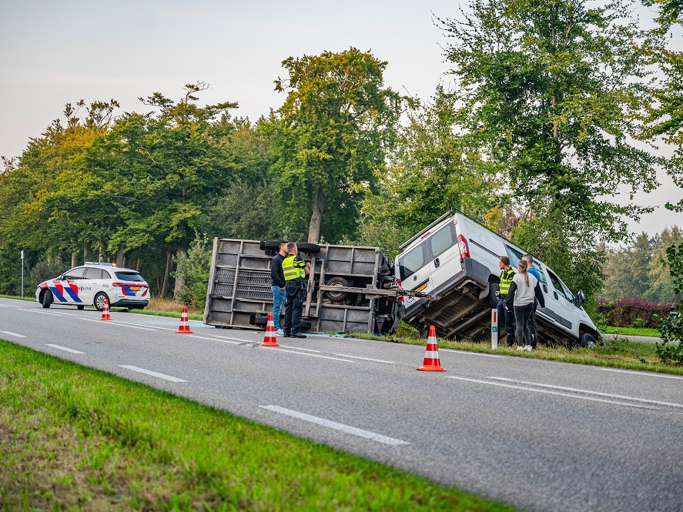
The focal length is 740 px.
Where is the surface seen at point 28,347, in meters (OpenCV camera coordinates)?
(-4.87, 1.43, 11.61)

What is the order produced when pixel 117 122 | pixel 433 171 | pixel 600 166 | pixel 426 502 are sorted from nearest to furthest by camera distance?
1. pixel 426 502
2. pixel 433 171
3. pixel 600 166
4. pixel 117 122

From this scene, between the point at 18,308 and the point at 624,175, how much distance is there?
984 inches

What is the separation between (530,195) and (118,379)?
1061 inches

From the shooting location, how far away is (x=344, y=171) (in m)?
44.8

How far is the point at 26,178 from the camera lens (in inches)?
2499

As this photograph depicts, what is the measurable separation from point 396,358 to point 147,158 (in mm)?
41402

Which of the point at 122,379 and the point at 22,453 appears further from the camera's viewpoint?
the point at 122,379

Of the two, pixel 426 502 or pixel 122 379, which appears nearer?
pixel 426 502

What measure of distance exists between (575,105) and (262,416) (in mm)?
26280

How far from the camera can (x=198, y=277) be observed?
34.7 meters

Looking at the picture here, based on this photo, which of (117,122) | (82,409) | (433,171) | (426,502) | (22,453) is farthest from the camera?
(117,122)

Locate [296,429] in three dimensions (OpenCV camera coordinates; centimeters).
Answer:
(-34, 133, 570)

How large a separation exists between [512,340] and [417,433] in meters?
9.94

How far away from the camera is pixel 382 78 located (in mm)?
45520

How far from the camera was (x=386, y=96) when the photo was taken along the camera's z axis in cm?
4571

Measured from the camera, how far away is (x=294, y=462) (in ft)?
14.0

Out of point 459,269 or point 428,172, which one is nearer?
point 459,269

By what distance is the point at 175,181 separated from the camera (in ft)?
158

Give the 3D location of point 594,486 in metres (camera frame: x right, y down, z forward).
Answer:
(1.46, 1.34, 4.31)

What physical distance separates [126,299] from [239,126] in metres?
46.0

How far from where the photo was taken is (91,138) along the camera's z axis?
190ft

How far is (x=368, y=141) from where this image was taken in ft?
151
